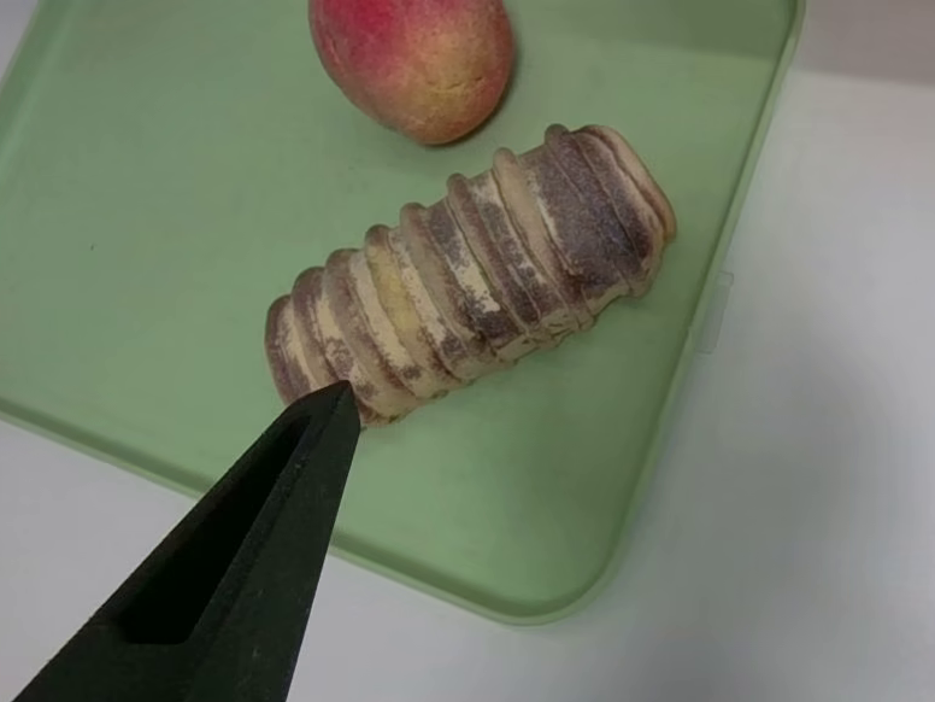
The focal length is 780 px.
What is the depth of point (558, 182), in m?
0.256
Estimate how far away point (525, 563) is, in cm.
27.2
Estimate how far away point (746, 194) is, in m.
0.283
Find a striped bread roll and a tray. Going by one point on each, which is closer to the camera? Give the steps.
Striped bread roll: pixel (471, 271), depth ≈ 25.7 cm
Tray: pixel (111, 243), depth ≈ 35.8 cm
Compare the depths: 25.7 < 35.8
Answer: striped bread roll
